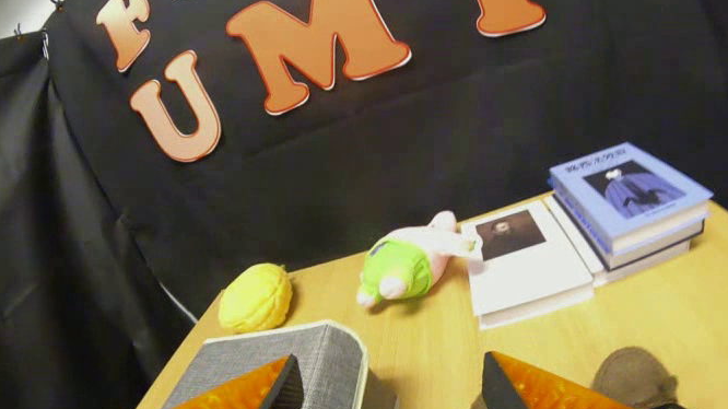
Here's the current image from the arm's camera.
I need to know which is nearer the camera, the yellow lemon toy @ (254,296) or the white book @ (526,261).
The white book.
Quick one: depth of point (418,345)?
44.7 centimetres.
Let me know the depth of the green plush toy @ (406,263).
49.4 centimetres.
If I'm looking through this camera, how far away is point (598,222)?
36.9 centimetres.
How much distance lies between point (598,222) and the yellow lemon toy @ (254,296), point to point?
57.2 centimetres.
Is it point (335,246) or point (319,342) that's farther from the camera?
Point (335,246).
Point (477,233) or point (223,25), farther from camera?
Point (223,25).
